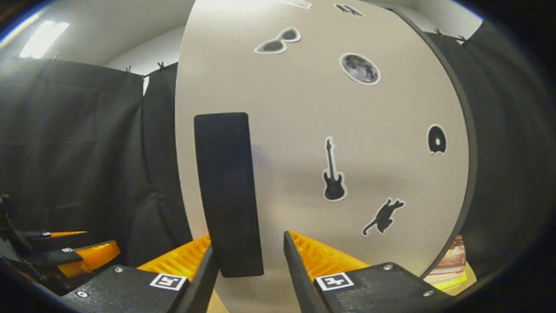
For the door @ <366, 177> and the handle @ <226, 196>, whose distance to the camera is larger?
The door
How far away does the surface at <299, 242> sit from the point where this was shot?
5 in
Depth to the surface at <371, 84>, please.
6 in
Looking at this photo, is the surface at <245, 169> farther from the camera than the surface at <112, 162>? Yes or no?
No
In this picture, how far from the camera is the surface at <225, 180>?
5 in
